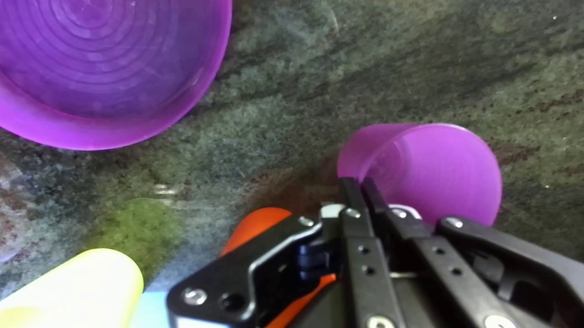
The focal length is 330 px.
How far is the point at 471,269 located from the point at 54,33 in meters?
0.264

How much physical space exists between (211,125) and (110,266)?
0.386 ft

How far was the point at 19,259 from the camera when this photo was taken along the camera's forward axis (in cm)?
25.0

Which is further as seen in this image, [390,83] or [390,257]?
[390,83]

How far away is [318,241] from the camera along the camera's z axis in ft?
0.390

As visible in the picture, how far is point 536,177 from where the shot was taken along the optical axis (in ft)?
0.883

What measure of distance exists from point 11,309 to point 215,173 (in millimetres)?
133

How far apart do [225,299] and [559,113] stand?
291mm

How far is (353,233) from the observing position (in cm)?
10.9

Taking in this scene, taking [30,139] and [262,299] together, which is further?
[30,139]

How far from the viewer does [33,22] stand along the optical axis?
214mm

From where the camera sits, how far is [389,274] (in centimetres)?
8.7

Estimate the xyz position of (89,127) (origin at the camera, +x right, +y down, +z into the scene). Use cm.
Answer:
(-13.8, -2.5, 22.6)

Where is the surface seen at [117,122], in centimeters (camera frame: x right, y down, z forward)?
(-12.2, -3.0, 23.0)

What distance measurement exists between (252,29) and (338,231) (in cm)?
16.4

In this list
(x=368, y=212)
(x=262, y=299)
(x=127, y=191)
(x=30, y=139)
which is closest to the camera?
(x=262, y=299)

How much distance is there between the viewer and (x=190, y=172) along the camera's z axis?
246mm

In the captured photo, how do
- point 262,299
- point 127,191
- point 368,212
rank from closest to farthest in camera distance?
point 262,299, point 368,212, point 127,191

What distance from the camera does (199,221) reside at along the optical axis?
0.837 feet

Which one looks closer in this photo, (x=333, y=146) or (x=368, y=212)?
(x=368, y=212)

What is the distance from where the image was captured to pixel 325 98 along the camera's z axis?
24.2cm

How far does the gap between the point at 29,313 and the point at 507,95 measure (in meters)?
0.329

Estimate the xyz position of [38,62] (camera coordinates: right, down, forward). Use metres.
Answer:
(-0.168, -0.068, 0.219)
